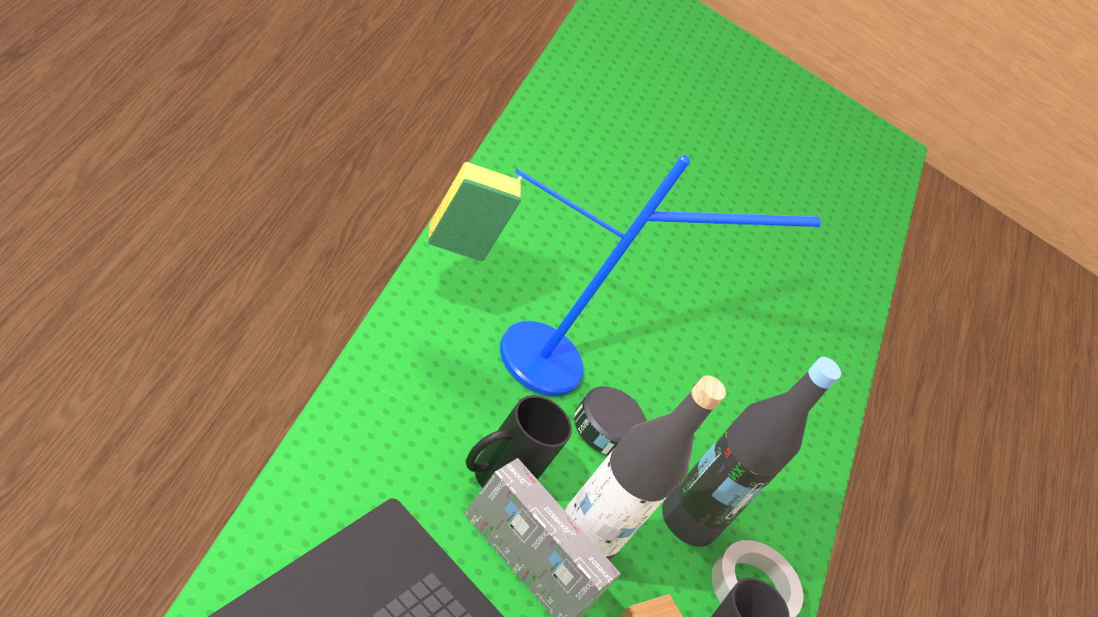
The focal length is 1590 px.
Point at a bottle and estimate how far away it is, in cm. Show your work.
Location: (642, 470)
Edges: (625, 436), (678, 483)
Apparent size = sqrt((678 - 625)^2 + (483 - 436)^2) = 71 px
Real size ≈ 7.4 cm
Distance from the camera = focal length * real size / apparent size = 1590 * 7.4 / 71 = 165.7 cm
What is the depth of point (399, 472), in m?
1.742
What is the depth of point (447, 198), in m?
1.745
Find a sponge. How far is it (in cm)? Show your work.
Location: (474, 212)
Edges: (445, 195), (503, 229)
Apparent size = sqrt((503 - 445)^2 + (229 - 195)^2) = 67 px
Real size ≈ 7.4 cm
Distance from the camera = focal length * real size / apparent size = 1590 * 7.4 / 67 = 175.6 cm
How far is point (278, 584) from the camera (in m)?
1.565
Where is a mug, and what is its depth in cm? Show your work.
Location: (518, 443)
Edges: (481, 487), (560, 407)
Apparent size = sqrt((560 - 481)^2 + (487 - 407)^2) = 112 px
Real size ≈ 12.6 cm
Distance from the camera = focal length * real size / apparent size = 1590 * 12.6 / 112 = 178.9 cm
